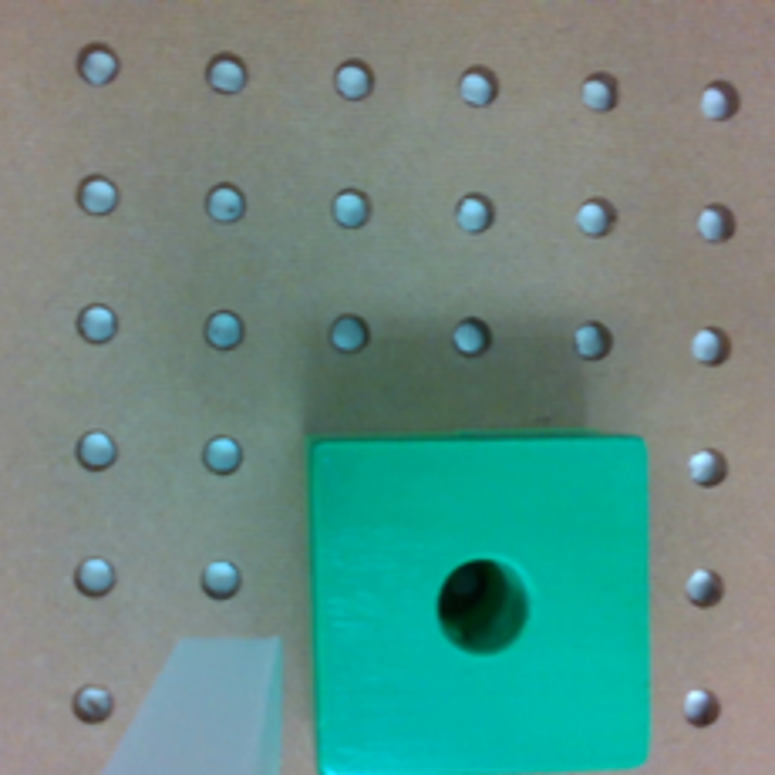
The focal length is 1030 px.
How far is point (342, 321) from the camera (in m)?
0.21
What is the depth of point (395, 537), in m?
0.18
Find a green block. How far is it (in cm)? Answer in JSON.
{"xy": [473, 648], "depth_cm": 18.8}
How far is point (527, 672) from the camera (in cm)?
18.5
